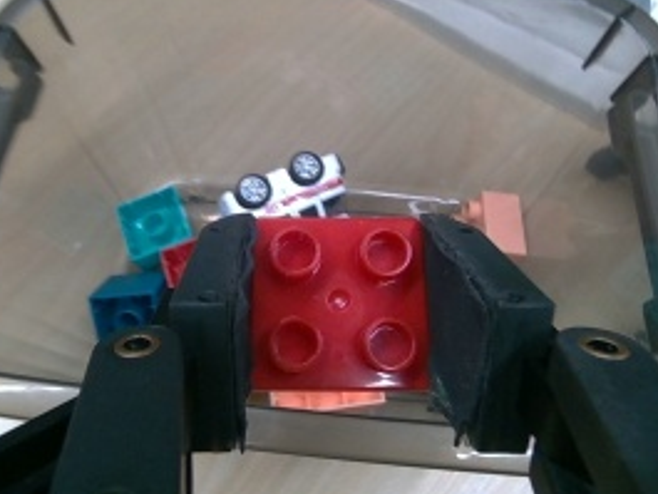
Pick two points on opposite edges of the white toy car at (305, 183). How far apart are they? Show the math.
Real size ≈ 5.0 cm
Edges: (239, 183), (343, 183)
Apparent size = 343 − 239 = 104 px
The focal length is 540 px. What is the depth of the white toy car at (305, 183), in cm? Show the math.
Depth = focal length × real size ÷ apparent size = 540 × 5.0 ÷ 104 = 26.0 cm
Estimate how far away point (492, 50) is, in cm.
21.1
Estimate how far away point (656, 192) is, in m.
0.167
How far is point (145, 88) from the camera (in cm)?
25.1
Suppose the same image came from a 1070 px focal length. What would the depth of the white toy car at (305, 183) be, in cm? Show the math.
Depth = focal length × real size ÷ apparent size = 1070 × 5.0 ÷ 104 = 51.4 cm
